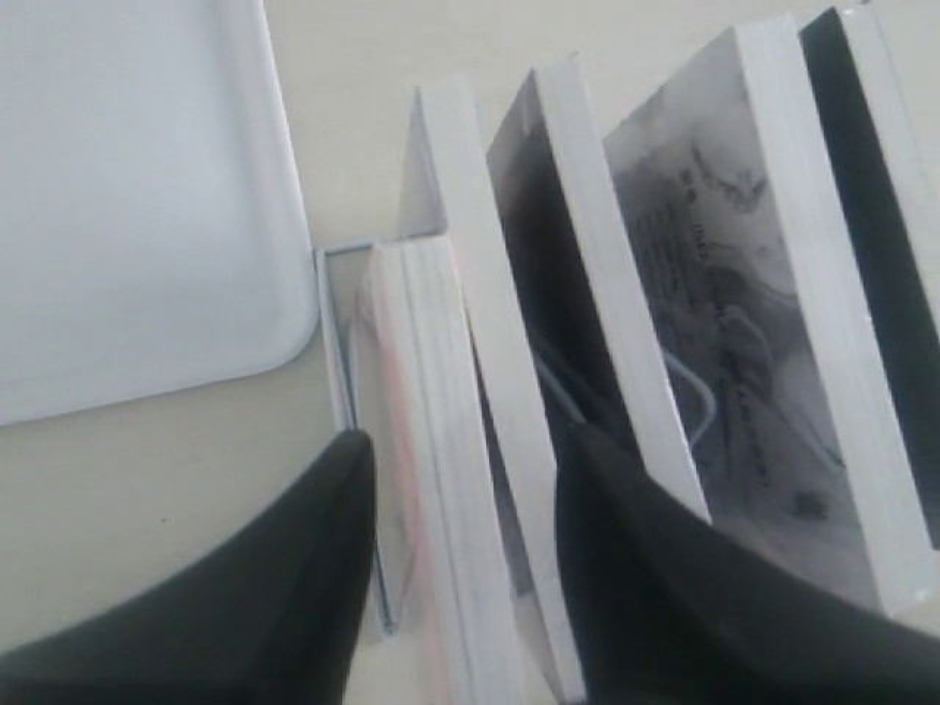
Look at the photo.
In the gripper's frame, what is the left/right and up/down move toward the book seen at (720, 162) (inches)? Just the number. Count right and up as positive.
(2.6, 1.7)
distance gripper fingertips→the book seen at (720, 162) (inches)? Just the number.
4.8
